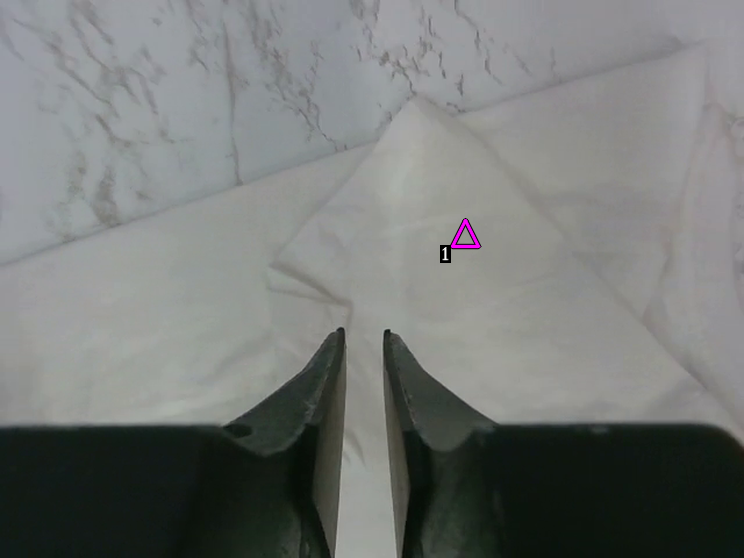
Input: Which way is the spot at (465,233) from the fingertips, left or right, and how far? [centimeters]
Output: Right 5.1 cm.
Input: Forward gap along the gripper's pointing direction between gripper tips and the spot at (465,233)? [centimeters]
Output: 8.5 cm.
